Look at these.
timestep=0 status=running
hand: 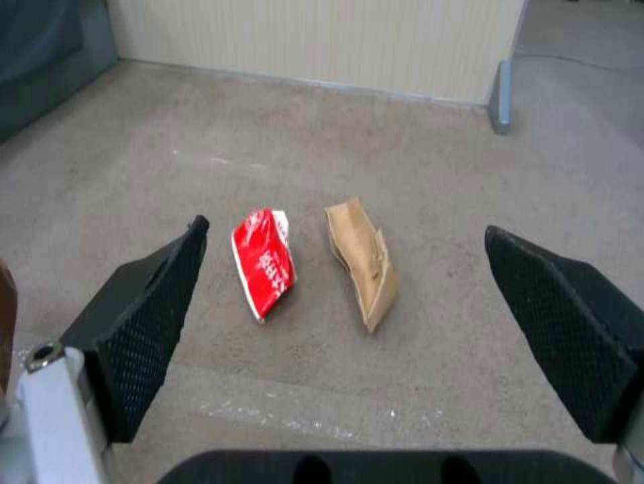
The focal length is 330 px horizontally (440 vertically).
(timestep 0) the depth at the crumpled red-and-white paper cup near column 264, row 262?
0.515 m
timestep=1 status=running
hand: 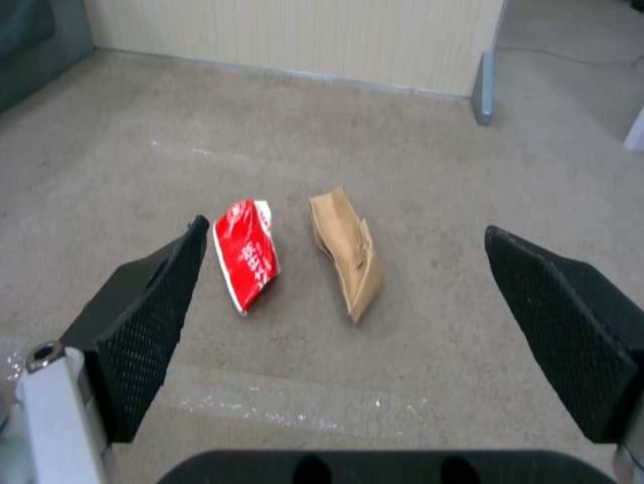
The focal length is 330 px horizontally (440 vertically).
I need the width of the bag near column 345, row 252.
0.072 m
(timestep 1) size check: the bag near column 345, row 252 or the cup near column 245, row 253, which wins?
the bag
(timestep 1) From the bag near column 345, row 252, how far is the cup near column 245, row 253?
0.155 m
